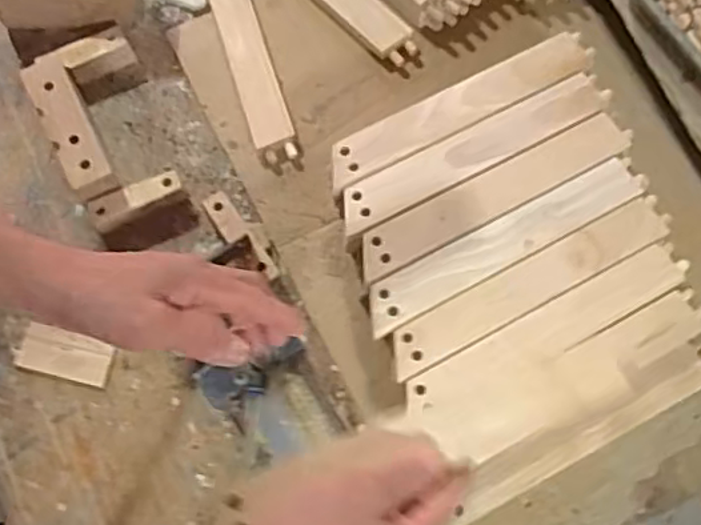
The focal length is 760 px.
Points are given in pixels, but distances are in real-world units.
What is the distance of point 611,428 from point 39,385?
1.755 ft

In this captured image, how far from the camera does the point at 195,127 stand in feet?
2.64

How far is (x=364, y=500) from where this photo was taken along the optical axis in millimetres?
446

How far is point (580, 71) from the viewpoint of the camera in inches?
28.61

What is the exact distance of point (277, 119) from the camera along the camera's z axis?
0.79 meters

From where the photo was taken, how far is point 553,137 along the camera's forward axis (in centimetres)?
70.9

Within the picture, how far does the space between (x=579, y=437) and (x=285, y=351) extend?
0.865 feet

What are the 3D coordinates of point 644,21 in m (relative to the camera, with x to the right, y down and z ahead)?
(0.297, -0.243, 0.747)

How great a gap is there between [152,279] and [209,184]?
0.34 metres

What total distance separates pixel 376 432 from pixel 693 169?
0.51 m

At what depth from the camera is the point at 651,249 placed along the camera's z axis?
687 mm

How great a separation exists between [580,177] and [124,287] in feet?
1.43

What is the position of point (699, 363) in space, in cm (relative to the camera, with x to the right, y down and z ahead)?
(31.8, 9.1, 68.0)

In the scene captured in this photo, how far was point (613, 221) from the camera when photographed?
69.2 centimetres

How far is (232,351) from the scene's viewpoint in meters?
0.48

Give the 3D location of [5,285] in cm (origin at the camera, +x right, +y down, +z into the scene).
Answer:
(-20.5, 1.3, 46.3)

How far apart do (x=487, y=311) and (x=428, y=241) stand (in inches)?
3.19

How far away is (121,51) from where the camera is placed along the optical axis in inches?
32.14
